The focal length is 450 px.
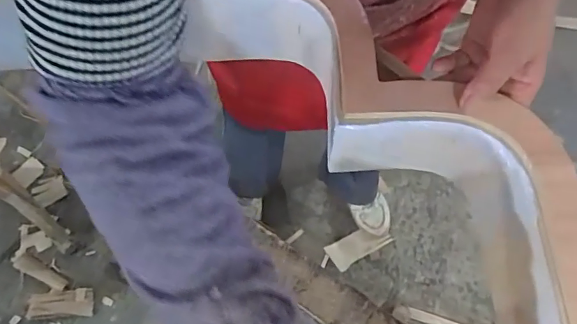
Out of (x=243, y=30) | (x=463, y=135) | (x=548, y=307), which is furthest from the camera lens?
(x=243, y=30)

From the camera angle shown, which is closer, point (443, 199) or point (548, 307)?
point (548, 307)

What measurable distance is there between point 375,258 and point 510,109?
89.8cm

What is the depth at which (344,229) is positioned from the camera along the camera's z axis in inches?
49.88

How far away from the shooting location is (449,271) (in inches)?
48.06

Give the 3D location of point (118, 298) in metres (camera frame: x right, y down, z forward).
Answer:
(-0.455, 0.366, 1.201)

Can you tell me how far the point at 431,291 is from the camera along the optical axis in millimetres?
1200

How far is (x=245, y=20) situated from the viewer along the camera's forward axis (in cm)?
47.4

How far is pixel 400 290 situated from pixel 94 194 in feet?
3.516

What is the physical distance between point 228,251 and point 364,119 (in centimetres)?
18.2

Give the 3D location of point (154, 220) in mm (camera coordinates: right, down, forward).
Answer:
(-78, 34, 260)

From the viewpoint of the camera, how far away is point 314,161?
1302 mm

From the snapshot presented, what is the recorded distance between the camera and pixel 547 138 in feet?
1.221

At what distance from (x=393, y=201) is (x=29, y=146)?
1149 millimetres

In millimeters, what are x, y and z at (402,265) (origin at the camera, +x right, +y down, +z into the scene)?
(308, 280, 1211)

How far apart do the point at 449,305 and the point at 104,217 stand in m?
1.125

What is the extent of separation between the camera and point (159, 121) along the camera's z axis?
0.268 metres

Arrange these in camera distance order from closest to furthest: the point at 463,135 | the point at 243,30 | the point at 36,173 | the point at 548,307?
the point at 548,307 < the point at 463,135 < the point at 243,30 < the point at 36,173

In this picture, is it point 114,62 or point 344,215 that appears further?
point 344,215

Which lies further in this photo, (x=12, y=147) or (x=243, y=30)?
(x=12, y=147)

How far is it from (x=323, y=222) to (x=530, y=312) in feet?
2.937

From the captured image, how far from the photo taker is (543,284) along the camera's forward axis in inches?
13.92

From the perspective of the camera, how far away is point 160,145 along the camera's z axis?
0.874 ft
